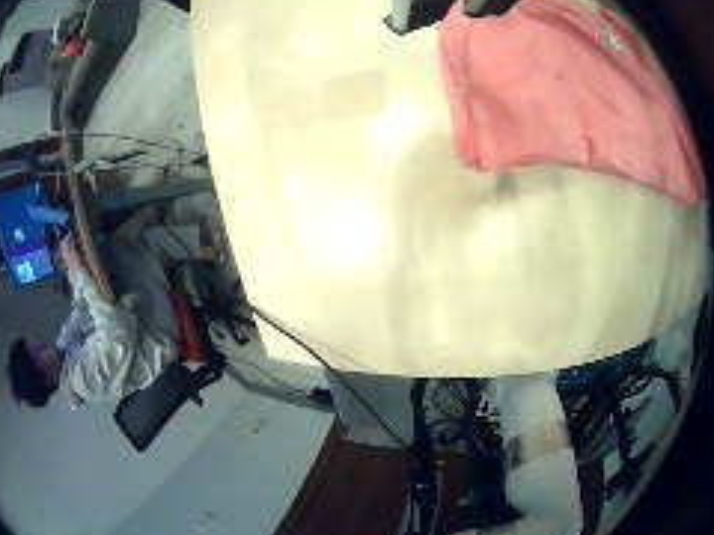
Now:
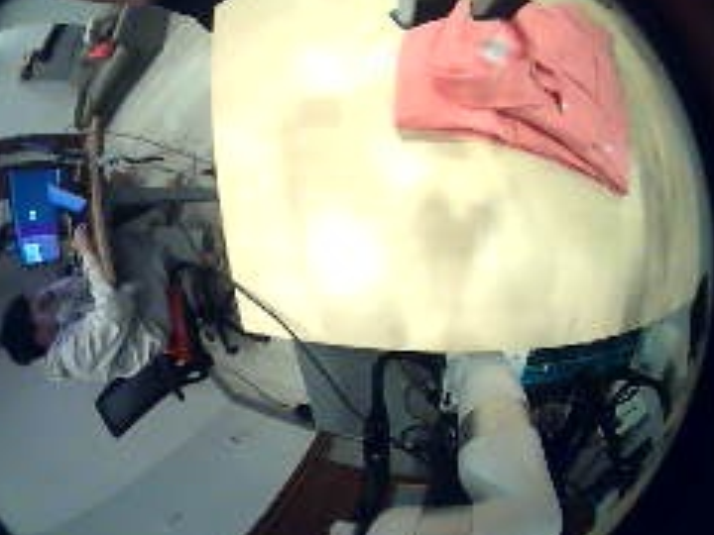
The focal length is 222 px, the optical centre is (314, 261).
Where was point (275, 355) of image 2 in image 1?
hidden
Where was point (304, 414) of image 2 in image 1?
[323, 400]
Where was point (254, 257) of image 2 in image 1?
[272, 283]
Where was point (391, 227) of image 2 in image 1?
[450, 253]
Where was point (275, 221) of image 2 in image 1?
[296, 242]
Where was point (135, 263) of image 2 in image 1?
[131, 270]
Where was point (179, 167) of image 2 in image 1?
[165, 160]
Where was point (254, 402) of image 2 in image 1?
[270, 390]
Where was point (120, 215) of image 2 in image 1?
[107, 222]
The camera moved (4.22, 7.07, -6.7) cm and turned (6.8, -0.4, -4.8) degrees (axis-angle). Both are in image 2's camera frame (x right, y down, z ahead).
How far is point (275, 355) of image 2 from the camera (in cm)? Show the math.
In image 1: hidden, so can't triangulate
Estimated depth ≈ 145.8 cm
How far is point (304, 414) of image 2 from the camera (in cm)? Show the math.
In image 1: (323, 400)
Lens distortion: too large to triangulate
Estimated depth ≈ 140.0 cm
